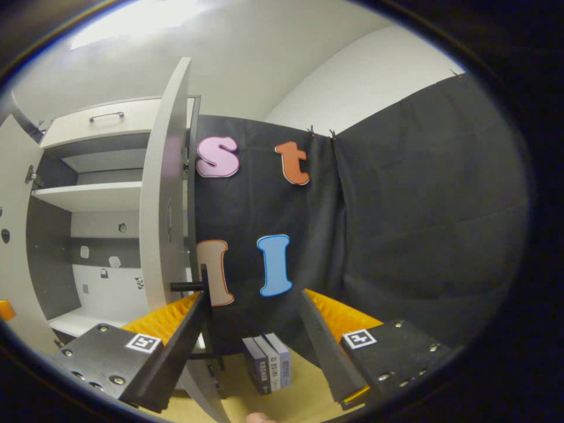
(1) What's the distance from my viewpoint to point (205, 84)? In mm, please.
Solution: 1437 millimeters
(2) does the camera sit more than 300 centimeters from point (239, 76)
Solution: no
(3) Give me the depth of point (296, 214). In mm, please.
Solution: 800 millimeters
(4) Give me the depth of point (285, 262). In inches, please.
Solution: 28.2 inches
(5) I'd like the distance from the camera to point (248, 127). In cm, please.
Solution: 87.1 centimeters
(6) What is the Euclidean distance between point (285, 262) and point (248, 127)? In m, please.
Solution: 0.758 meters
